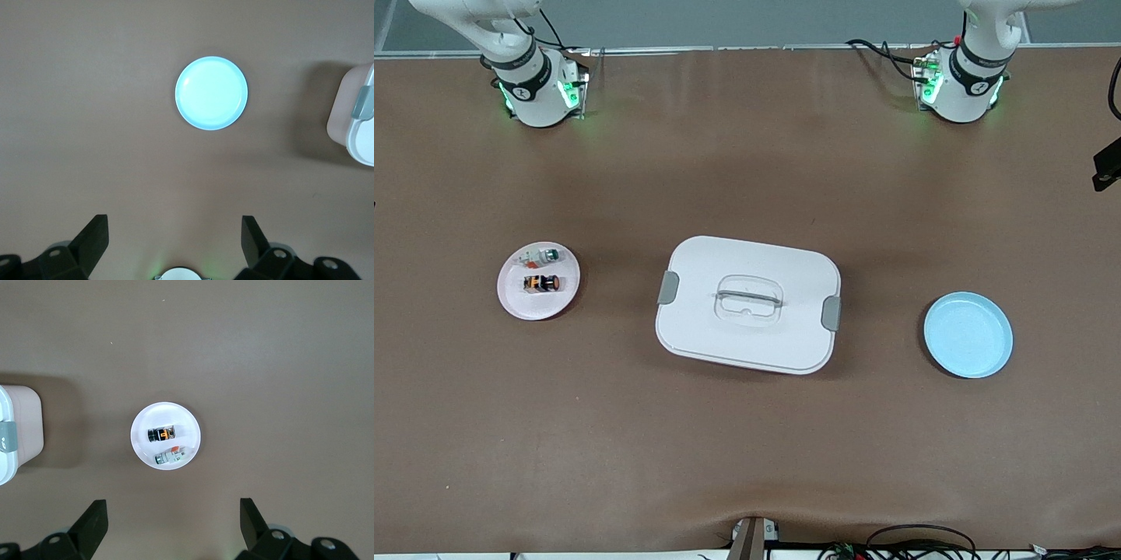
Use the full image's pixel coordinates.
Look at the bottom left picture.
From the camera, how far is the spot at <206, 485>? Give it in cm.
around 63.3 cm
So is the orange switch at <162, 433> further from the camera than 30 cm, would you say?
yes
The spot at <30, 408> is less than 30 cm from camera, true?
no
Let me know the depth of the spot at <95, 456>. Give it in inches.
around 24.8 in
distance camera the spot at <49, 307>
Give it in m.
around 0.563 m
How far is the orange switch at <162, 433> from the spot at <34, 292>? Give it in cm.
around 47.6 cm
